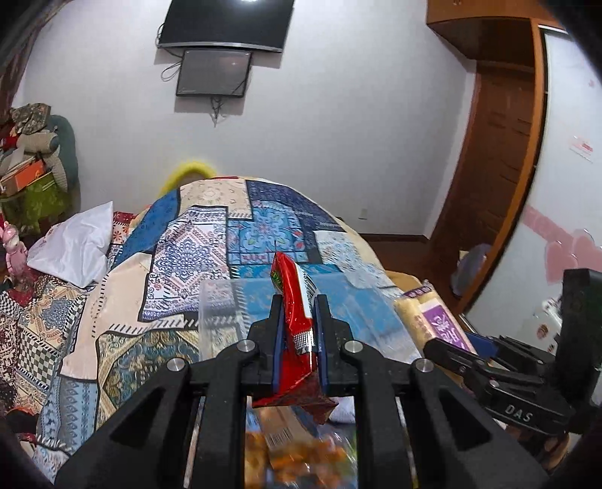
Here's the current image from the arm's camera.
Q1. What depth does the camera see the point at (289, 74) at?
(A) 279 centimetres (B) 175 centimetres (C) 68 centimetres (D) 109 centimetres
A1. (D)

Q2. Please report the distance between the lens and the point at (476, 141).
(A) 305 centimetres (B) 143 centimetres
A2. (B)

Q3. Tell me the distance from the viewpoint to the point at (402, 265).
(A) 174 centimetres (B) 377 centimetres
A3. (A)

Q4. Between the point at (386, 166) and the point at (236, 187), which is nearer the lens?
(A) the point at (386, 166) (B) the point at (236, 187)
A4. (B)

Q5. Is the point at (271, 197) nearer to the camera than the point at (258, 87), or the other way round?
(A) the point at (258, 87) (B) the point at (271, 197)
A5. (B)

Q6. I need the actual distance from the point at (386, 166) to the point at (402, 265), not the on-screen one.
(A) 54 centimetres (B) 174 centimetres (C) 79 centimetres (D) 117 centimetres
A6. (C)

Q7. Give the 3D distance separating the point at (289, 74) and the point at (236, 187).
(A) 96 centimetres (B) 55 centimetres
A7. (A)

